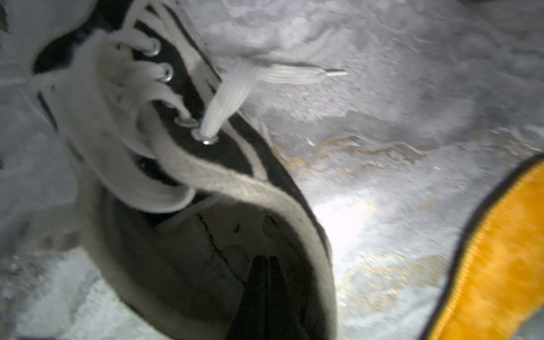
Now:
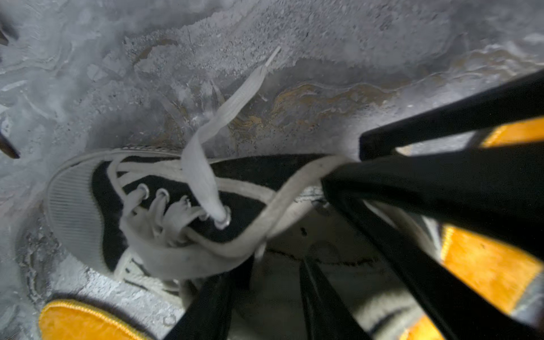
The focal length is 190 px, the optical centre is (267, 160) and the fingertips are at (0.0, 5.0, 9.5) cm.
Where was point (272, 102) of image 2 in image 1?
[318, 147]
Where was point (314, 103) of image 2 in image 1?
[356, 154]
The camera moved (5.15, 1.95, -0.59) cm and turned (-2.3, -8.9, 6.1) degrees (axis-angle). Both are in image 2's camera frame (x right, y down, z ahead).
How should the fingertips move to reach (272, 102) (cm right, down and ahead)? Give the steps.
In image 1: (318, 147)
Lens distortion: small
With the camera's turn undone = (318, 147) rotated by (2.3, 8.9, -6.1) degrees = (349, 131)
Disparity in x = 349 - 272 = 77 px
Pixels from centre = 349 - 267 = 82 px
Depth = (focal length * move right - pixels from centre * move ahead) / disparity = (190 * 5.15 - 82 * (-0.59)) / 77 = (978.5 - (-48.38)) / 77 = 1026.88 / 77 = 13.3 cm
Right of the camera ~ 0.4 cm
Down from the camera ~ -3.8 cm
From the fingertips = (right, down, depth) - fingertips = (0.4, -3.8, 13.3) - (0.0, 5.0, 9.5) = (0.4, -8.8, 3.8) cm
Is that point where the fingertips would close? no
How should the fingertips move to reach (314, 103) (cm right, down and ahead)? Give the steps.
In image 1: (356, 154)
Lens distortion: small
With the camera's turn undone = (356, 154) rotated by (2.3, 8.9, -6.1) degrees = (394, 133)
Disparity in x = 394 - 314 = 80 px
Pixels from centre = 394 - 267 = 127 px
Depth = (focal length * move right - pixels from centre * move ahead) / disparity = (190 * 5.15 - 127 * (-0.59)) / 80 = (978.5 - (-74.93)) / 80 = 1053.43 / 80 = 13.2 cm
Right of the camera ~ 3.2 cm
Down from the camera ~ -3.7 cm
From the fingertips = (right, down, depth) - fingertips = (3.2, -3.7, 13.2) - (0.0, 5.0, 9.5) = (3.2, -8.7, 3.7) cm
Is that point where the fingertips would close? no
